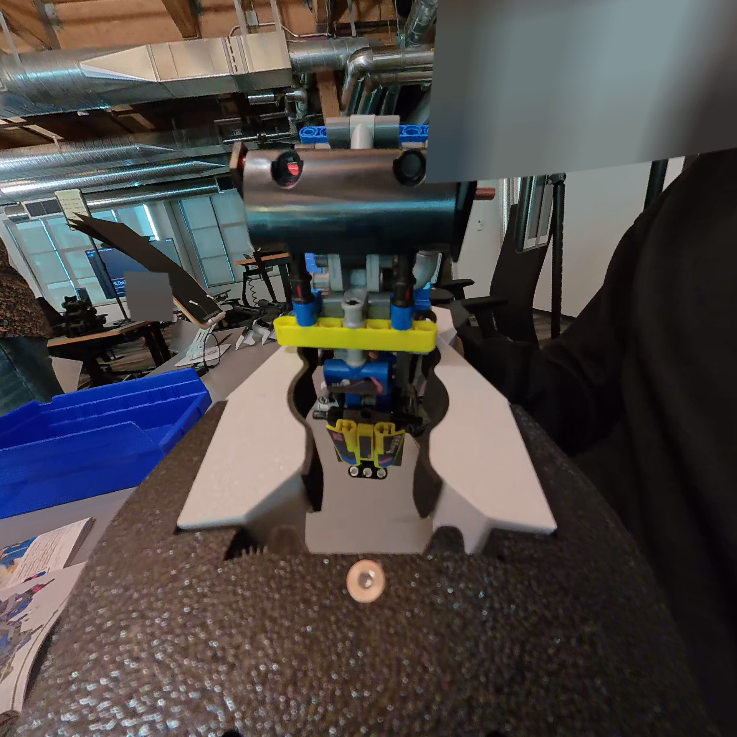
Using depth, how far is pixel [361, 54] from pixel [458, 514] (inches)?
=> 149.1 in
Distance of pixel [579, 395] from camera < 7.2 in?
=> no
Could you estimate how far pixel [151, 63] is from the camera (inches)?
=> 103.1 in
